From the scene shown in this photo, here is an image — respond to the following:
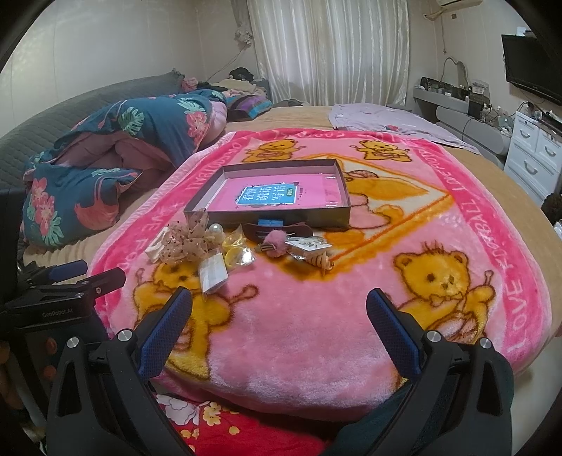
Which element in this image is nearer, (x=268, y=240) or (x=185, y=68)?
(x=268, y=240)

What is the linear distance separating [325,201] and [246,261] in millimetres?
211

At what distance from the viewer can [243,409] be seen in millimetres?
246

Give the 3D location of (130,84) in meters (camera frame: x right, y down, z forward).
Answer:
(-1.236, -1.212, 1.151)

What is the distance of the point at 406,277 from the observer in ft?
0.824

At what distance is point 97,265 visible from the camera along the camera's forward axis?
323mm

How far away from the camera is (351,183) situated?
18.65 inches

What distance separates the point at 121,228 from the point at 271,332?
442mm

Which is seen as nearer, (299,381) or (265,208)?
(299,381)

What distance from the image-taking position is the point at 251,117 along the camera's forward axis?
130.6cm

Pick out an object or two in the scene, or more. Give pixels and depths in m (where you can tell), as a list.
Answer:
- shallow dark box [210, 198]: 0.484 m
- clear bag [237, 254]
- lilac cloth [386, 121]
- tan spiral clip [319, 261]: 0.281 m
- pink bear blanket [316, 333]: 0.218 m
- sheer beige bow [187, 241]: 0.303 m

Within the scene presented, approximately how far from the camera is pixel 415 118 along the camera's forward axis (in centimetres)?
114.6

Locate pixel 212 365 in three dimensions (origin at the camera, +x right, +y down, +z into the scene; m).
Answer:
(-0.079, 0.162, 0.212)

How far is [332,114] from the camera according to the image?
1.184 m

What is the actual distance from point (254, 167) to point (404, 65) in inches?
116.01

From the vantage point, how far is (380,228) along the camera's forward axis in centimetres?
34.2

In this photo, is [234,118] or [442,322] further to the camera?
[234,118]

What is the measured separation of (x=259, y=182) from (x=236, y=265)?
0.936ft
